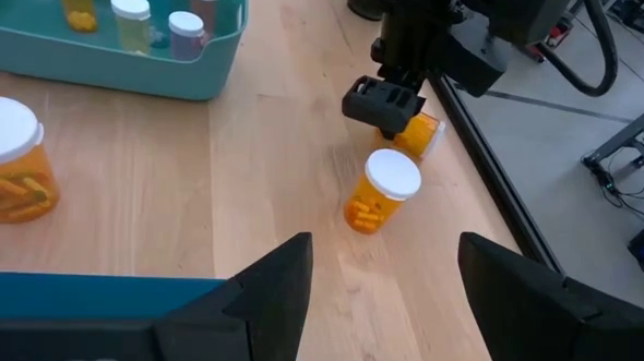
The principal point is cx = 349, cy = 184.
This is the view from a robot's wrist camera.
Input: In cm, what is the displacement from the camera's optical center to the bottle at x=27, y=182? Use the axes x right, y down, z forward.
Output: (-18.5, -0.1, 20.0)
